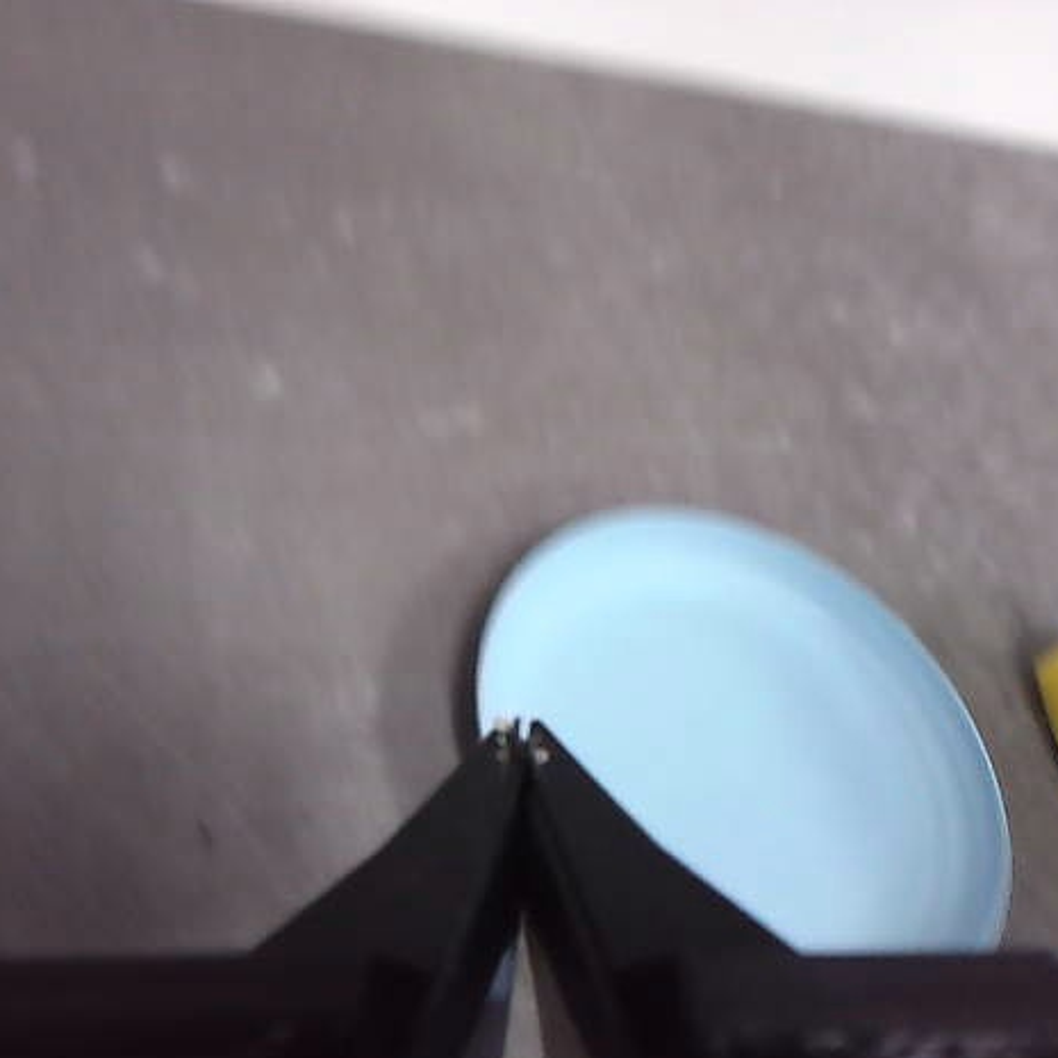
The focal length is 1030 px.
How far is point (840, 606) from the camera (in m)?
0.442
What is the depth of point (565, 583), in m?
0.398
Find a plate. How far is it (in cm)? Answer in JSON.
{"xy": [763, 715], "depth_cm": 40.5}
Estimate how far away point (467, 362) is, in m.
0.484
